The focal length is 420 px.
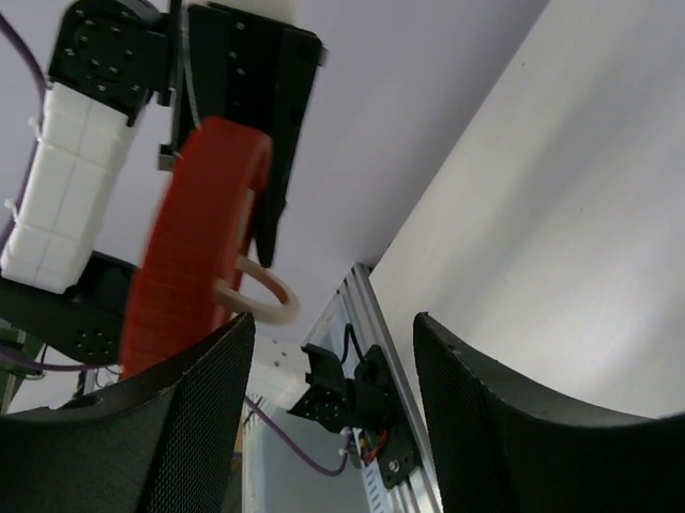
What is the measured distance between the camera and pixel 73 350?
0.39m

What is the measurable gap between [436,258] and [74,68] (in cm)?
46.4

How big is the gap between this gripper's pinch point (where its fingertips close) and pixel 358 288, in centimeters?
62.9

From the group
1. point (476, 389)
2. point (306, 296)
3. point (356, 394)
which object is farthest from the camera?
point (306, 296)

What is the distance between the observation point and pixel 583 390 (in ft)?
1.15

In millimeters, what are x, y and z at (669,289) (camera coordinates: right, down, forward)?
(249, 22, 316)

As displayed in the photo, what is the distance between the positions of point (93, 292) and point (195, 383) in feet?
1.18

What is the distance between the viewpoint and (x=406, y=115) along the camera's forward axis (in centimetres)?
67.5

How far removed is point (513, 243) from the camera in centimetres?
47.2

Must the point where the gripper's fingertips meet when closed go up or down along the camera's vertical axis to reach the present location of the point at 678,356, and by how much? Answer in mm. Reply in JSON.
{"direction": "down", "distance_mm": 49}

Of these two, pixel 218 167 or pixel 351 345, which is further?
pixel 351 345

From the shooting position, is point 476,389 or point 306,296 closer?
point 476,389

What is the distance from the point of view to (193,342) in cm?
11.7

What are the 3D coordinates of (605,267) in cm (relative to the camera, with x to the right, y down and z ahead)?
(23.1, 0.7, 36.6)

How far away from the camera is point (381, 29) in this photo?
597 mm

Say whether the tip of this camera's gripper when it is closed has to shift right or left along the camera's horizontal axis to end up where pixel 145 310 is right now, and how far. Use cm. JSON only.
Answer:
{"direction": "left", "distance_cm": 5.0}

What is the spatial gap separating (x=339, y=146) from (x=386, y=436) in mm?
443

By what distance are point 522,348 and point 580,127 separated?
240 mm

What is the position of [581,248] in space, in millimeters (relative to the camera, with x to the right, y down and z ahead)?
(225, -11, 392)

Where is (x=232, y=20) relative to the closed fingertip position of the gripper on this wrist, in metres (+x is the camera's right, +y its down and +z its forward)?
(-0.051, -0.139, 0.057)

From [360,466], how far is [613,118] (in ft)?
1.74

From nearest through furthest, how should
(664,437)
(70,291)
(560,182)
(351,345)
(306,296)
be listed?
(664,437) < (70,291) < (560,182) < (351,345) < (306,296)

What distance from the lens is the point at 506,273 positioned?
18.38 inches

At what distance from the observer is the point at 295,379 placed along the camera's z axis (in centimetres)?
48.9

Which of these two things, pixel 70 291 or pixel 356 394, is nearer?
pixel 70 291

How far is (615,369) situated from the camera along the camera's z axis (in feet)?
1.09

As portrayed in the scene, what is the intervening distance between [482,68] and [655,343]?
0.50 meters
